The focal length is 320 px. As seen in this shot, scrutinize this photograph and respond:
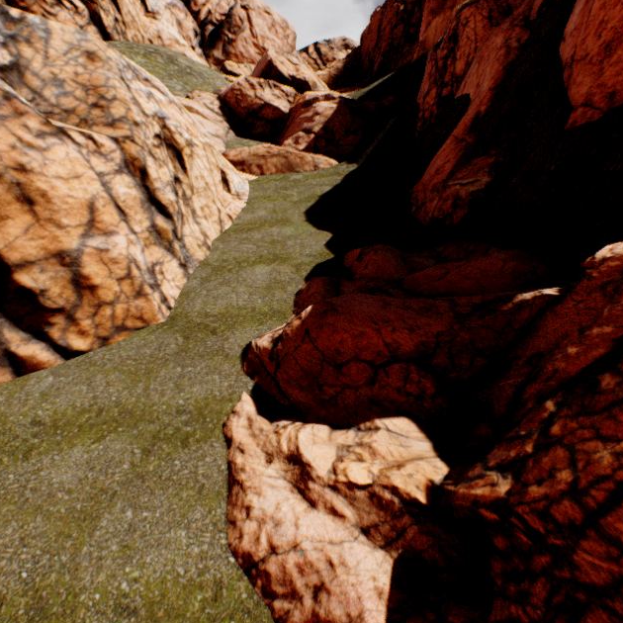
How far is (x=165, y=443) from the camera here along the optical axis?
20.0 ft

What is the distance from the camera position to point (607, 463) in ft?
9.78

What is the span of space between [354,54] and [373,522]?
191 feet

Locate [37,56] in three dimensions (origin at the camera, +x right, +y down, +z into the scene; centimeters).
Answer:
(-765, -710, 884)

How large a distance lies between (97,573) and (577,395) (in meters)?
6.95

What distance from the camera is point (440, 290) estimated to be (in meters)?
7.77

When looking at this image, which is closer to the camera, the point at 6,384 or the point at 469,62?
the point at 6,384

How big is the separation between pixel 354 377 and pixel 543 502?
3.75 meters

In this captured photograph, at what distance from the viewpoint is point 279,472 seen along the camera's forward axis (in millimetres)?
5366

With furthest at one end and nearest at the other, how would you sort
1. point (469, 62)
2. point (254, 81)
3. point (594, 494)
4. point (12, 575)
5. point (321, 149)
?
point (254, 81)
point (321, 149)
point (469, 62)
point (12, 575)
point (594, 494)

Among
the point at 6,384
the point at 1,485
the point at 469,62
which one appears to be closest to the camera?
the point at 1,485

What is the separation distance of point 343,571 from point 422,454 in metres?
2.15

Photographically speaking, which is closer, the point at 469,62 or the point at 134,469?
the point at 134,469

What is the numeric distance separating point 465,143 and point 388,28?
4333 centimetres

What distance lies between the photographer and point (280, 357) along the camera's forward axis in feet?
23.2

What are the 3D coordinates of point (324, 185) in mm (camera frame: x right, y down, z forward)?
(720, -6789, 17069)

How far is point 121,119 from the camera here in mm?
9339

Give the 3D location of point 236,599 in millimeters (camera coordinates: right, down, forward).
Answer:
(-1027, 3968, 4343)

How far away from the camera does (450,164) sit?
10.9 meters

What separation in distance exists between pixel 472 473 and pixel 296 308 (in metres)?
5.90

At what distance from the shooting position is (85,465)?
19.1 feet

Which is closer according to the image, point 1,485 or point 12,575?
point 12,575

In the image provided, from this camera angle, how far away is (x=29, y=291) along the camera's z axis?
24.5 ft
